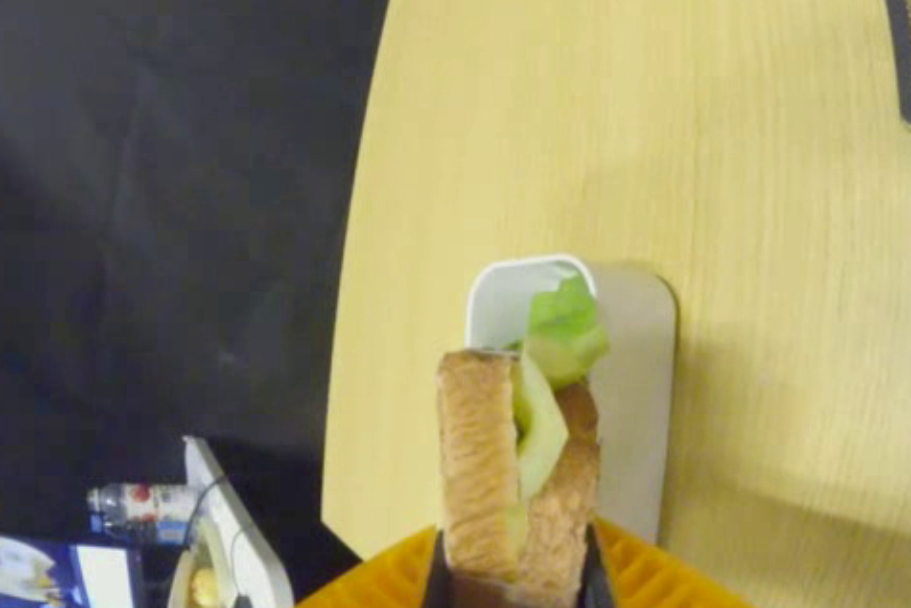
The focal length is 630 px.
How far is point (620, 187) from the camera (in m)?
0.240
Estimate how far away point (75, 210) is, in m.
0.662
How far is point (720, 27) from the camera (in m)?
0.203
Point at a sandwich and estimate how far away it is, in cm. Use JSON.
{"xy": [516, 407], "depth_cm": 12.7}
